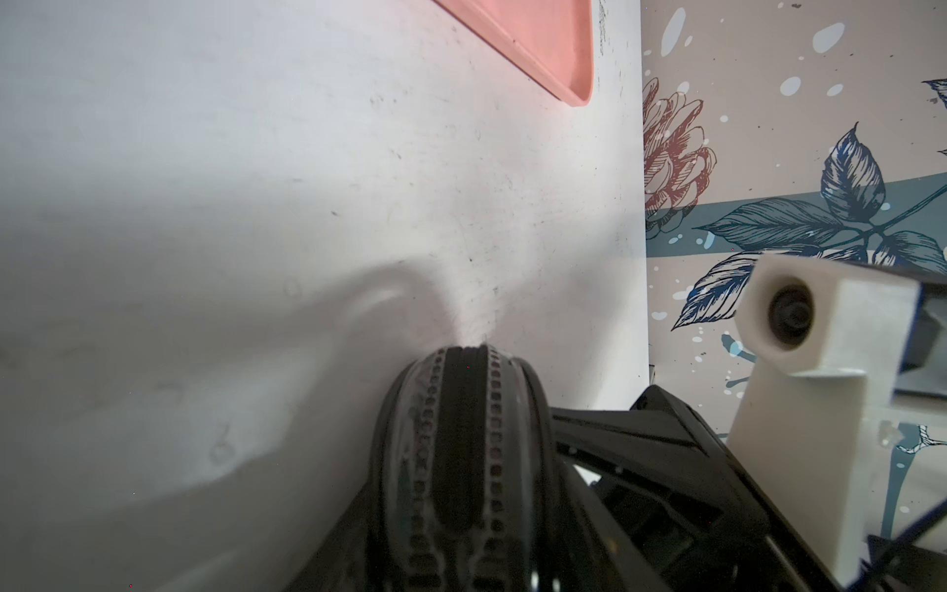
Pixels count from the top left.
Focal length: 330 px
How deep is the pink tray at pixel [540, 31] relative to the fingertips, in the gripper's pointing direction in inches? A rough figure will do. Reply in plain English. That'd be 6 inches.
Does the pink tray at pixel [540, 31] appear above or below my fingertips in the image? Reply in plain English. The pink tray at pixel [540, 31] appears above the fingertips in the image.
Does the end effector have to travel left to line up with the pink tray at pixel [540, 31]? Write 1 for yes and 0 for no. 0
